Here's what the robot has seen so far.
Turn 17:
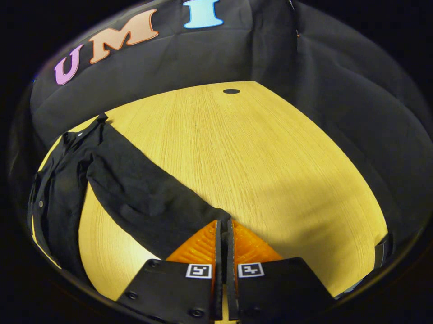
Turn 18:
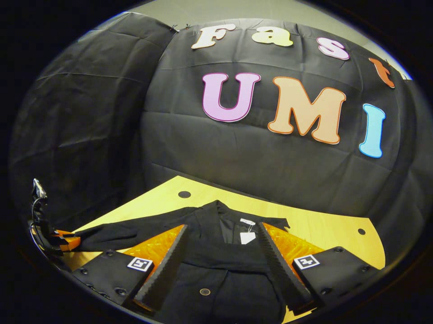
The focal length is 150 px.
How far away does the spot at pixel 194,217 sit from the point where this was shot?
44.9 centimeters.
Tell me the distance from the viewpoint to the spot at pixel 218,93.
69.3 centimeters.
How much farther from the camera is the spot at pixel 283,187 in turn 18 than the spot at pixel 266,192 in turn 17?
48.4 centimeters.
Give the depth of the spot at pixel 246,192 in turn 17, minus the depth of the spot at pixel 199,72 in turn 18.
-52.9 centimeters.
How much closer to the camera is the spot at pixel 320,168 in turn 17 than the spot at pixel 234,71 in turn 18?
44.4 centimeters.
